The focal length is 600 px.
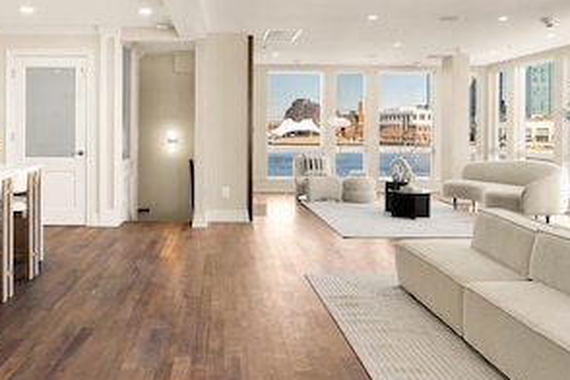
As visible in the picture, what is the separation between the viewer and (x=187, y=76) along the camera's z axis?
9276 mm

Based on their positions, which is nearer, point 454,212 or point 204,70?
point 204,70

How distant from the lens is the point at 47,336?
11.7 ft

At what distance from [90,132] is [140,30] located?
1.47 meters

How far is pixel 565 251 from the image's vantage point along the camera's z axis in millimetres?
3275

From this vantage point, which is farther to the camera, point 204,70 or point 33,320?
point 204,70

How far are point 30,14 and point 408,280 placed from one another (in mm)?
4974

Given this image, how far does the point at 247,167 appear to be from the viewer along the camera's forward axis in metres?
8.16

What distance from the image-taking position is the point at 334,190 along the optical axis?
10367 millimetres

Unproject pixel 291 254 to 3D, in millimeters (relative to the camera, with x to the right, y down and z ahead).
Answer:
(46, 622, 6094)

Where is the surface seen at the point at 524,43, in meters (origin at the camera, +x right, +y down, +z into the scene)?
(3.66, -2.29, 9.47)

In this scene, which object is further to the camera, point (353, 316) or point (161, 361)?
point (353, 316)

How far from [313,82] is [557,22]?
5535 mm

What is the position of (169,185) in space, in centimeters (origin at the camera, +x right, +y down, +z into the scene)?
(-184, -10, 941)

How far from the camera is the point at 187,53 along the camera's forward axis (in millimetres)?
9209

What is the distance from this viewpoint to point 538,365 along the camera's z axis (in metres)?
2.74

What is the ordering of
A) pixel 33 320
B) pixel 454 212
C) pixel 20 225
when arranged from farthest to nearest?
pixel 454 212, pixel 20 225, pixel 33 320

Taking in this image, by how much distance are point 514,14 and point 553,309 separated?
506cm

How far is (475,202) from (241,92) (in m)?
3.86

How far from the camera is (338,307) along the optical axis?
4241mm

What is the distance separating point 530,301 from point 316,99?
9541 millimetres

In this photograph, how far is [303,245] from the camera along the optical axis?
21.7 feet

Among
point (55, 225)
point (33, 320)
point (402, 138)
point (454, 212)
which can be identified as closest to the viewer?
point (33, 320)
